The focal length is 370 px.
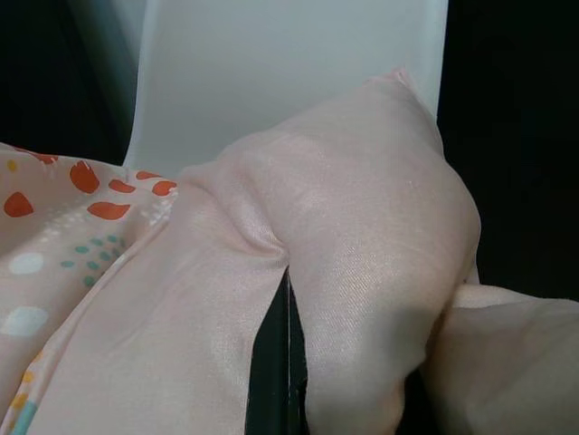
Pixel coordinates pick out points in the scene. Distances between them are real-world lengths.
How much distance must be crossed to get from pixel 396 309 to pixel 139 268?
0.13 meters

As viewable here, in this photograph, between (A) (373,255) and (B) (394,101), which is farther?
(B) (394,101)

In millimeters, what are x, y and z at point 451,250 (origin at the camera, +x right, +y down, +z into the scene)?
(35, 8, 79)

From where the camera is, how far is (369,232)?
0.254 feet

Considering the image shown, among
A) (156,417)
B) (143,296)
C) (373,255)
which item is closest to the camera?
(373,255)

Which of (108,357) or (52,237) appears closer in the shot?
(108,357)

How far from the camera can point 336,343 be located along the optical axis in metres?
0.07

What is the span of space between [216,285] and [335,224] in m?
0.05

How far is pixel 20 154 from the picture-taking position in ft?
0.69

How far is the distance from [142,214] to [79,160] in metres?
0.06

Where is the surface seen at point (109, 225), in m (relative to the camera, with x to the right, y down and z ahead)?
(-0.109, 0.007, 0.220)

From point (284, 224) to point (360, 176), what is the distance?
2.6 cm

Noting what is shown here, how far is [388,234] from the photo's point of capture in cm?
7.6

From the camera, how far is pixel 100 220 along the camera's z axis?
0.22m

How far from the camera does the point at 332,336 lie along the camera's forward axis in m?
0.07

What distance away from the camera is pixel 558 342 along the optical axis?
6.6cm

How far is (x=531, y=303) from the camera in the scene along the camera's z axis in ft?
0.24

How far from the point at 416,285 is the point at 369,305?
10 mm

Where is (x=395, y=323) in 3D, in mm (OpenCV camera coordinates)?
(19, 20, 66)

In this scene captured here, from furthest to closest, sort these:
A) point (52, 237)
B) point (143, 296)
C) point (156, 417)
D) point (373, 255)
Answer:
point (52, 237), point (143, 296), point (156, 417), point (373, 255)

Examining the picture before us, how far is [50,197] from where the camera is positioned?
0.21m

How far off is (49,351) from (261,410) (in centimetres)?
13.0

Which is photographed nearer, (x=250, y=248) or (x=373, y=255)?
(x=373, y=255)
